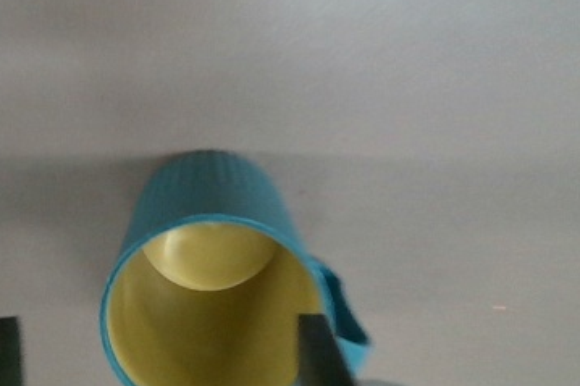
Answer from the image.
Seen from the camera, the cup at (212,286) lies at a depth of 31.2 cm.
The left/right displacement of the cup at (212,286) relative to the tool tip is 1.9 cm to the right.
